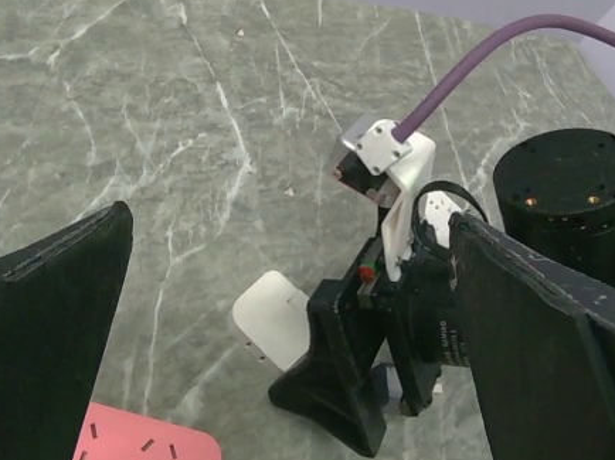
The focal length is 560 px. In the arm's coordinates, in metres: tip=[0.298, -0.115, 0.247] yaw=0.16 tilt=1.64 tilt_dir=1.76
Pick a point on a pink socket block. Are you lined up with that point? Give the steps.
Pink socket block: pixel (128, 450)
Where the gripper would land if lowered straight down: (145, 437)
Offset right in the picture ≈ -0.007 m
Offset up in the picture ≈ -0.008 m
Picture right, in the arm's axes = (cos(yaw), sin(yaw)) = (cos(0.16), sin(0.16)) = (0.987, 0.159)
Picture up, in the arm's axes = (-sin(yaw), cos(yaw)) = (-0.159, 0.987)
Move = offset right × picture right + offset up × picture up = -0.007 × (0.987, 0.159) + (-0.008) × (-0.159, 0.987) = (-0.006, -0.009) m
New position = tip + move = (0.298, -0.115) + (-0.006, -0.009) = (0.292, -0.124) m
Length of the move = √((-0.006)² + (-0.009)²) = 0.011 m
Lined up (within 0.02 m)? 0.011 < 0.02, so yes
